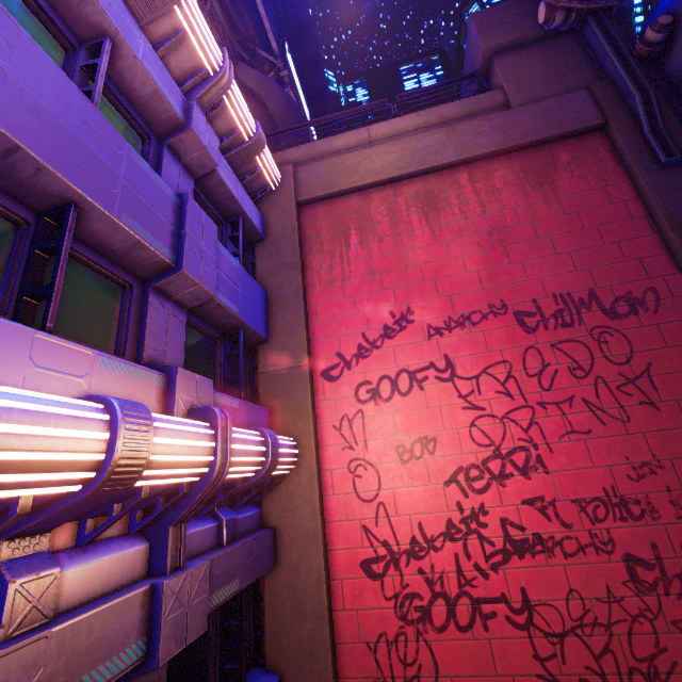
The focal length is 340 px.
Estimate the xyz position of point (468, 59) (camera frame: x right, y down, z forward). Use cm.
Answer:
(437, -967, 1170)

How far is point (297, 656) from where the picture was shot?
6094mm

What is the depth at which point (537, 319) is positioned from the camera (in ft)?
24.3

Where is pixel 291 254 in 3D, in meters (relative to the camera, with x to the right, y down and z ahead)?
(-1.31, -2.30, 9.02)

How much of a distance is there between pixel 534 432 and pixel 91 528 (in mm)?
7148

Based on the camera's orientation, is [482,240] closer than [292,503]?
No

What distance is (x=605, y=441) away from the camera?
6.41 m

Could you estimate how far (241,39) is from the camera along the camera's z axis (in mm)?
20375

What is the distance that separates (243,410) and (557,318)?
6803 millimetres

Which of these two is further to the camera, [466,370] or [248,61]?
[248,61]

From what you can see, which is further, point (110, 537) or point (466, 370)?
point (466, 370)

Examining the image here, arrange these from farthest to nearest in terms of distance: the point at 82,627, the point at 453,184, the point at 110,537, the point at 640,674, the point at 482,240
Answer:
the point at 453,184 → the point at 482,240 → the point at 640,674 → the point at 110,537 → the point at 82,627

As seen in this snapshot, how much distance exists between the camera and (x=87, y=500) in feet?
9.32

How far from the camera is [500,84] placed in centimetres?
1030

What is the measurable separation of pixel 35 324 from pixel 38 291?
0.53m

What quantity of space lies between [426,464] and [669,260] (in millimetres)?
6702

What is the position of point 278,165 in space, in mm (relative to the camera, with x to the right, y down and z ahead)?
(-2049, -5763, 11211)

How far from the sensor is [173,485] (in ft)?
13.2

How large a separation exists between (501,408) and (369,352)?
3028mm

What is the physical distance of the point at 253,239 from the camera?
362 inches

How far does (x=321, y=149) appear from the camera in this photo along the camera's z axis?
10930mm

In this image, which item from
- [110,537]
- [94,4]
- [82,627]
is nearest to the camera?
[82,627]

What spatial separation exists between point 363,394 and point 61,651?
5816 mm
